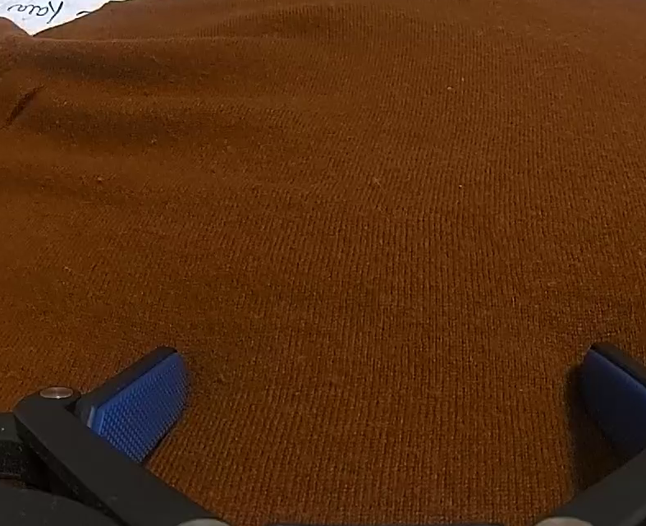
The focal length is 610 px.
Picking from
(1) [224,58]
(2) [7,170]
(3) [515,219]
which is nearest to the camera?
(3) [515,219]

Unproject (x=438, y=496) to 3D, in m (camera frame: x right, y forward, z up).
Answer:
(0.024, 0.124, -0.050)

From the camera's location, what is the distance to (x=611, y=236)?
17.3 centimetres

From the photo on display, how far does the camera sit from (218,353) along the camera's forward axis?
15.6 cm

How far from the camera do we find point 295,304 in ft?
0.540

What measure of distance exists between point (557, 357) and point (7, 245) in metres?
0.169

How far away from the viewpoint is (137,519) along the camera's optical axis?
2.66 inches

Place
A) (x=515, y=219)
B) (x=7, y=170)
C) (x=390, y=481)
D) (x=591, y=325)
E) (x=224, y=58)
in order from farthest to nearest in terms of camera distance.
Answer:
(x=224, y=58), (x=7, y=170), (x=515, y=219), (x=591, y=325), (x=390, y=481)

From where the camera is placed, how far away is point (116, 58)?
0.249m

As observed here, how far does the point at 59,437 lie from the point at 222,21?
25.6 centimetres

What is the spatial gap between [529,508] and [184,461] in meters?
0.077

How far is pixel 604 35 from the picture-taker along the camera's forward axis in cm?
27.8

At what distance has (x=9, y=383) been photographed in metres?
0.145

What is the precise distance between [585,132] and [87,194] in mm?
181

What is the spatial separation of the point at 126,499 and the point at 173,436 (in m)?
0.071

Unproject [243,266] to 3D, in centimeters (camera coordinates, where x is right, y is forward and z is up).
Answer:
(-2.2, 17.4, -0.1)

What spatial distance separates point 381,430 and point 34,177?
0.507ft

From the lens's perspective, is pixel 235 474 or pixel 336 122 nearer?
pixel 235 474

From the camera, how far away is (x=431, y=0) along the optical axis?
31.5 cm

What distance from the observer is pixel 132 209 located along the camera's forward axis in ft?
0.632

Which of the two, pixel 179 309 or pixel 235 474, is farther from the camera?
pixel 179 309

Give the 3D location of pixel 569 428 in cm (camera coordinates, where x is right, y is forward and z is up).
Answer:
(5.6, 13.2, -3.9)

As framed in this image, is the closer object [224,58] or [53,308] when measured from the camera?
[53,308]
